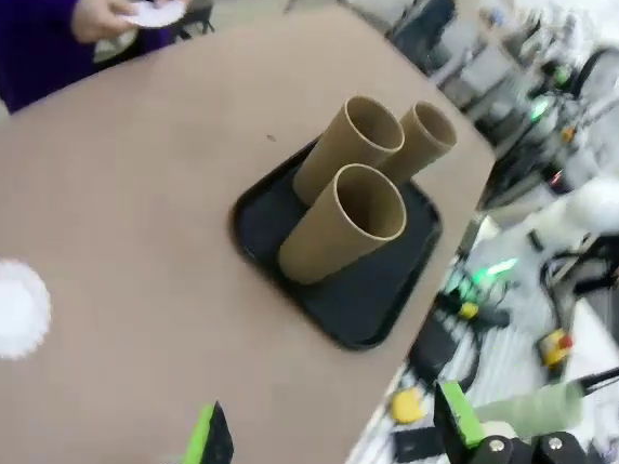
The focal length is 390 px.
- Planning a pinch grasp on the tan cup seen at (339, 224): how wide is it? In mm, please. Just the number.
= 71
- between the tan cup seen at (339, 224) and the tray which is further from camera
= tray
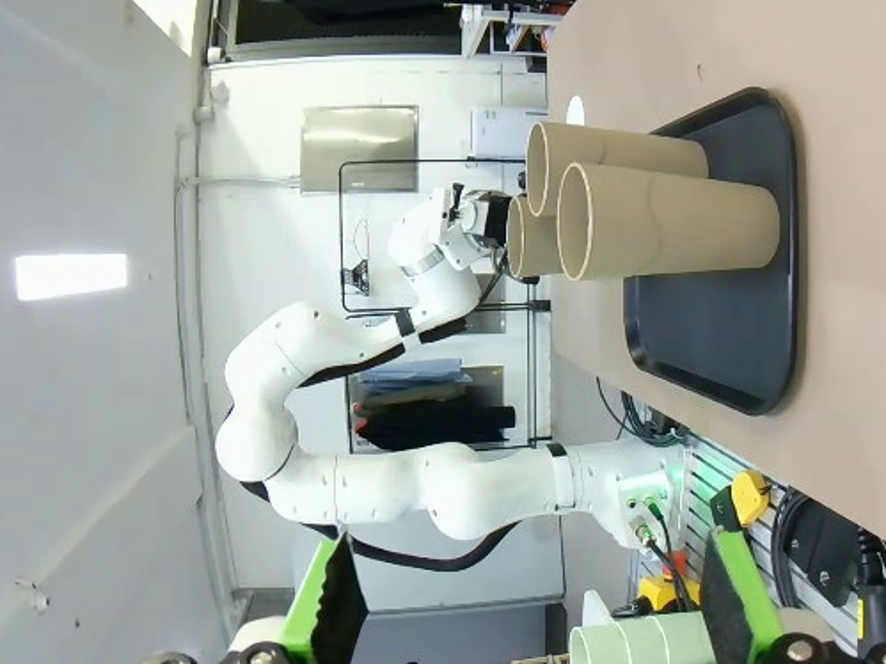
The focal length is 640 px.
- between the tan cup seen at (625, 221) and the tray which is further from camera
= tray
